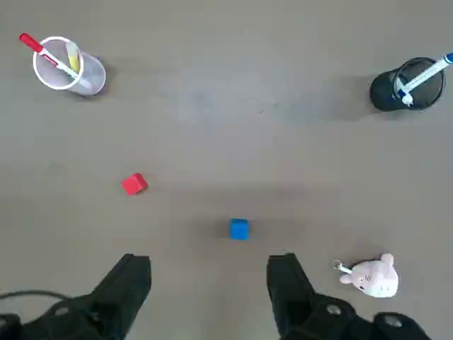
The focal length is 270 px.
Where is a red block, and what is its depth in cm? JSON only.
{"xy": [134, 184], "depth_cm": 57.1}
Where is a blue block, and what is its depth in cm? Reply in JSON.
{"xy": [239, 229], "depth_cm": 58.0}
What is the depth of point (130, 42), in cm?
56.9
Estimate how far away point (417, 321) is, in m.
0.645
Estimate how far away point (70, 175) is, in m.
0.607
